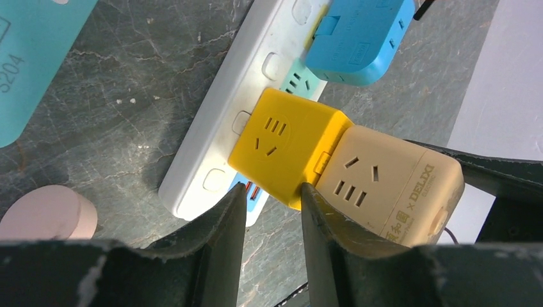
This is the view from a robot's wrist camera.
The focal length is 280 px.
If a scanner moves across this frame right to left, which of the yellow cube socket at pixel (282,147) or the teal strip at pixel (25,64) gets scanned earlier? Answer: the yellow cube socket
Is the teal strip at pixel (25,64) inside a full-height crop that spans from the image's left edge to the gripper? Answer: yes
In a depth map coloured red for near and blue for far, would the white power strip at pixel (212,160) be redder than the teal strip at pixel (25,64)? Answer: no
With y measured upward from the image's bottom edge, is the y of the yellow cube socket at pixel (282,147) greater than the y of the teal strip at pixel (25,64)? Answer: no
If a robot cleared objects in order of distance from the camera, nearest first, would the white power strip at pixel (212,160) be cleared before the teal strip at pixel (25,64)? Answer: no
